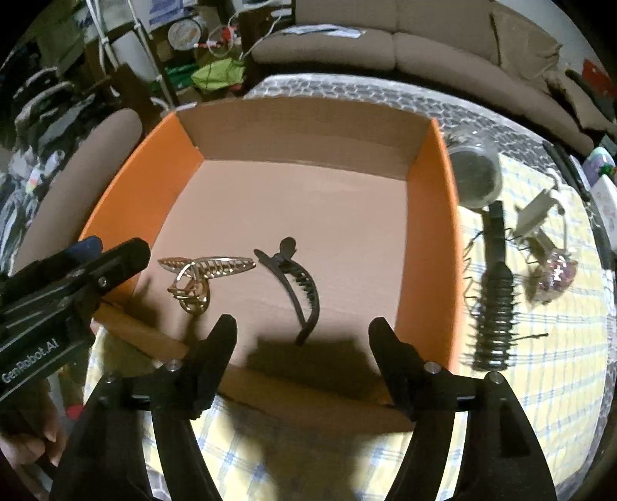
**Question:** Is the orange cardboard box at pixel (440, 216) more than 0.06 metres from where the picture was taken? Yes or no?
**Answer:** Yes

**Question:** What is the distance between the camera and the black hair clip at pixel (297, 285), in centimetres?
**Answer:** In camera coordinates, the black hair clip at pixel (297, 285) has a depth of 20.7 centimetres.

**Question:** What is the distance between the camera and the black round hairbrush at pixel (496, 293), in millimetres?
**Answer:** The distance between the lens and the black round hairbrush at pixel (496, 293) is 163 millimetres.

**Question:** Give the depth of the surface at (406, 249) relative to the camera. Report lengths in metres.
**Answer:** The estimated depth of the surface at (406, 249) from the camera is 0.207 metres.

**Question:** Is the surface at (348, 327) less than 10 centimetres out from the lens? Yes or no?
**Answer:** No

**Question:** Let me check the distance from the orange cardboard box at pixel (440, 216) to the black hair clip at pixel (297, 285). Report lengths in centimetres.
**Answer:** Taking depth into account, the orange cardboard box at pixel (440, 216) and the black hair clip at pixel (297, 285) are 13.0 centimetres apart.

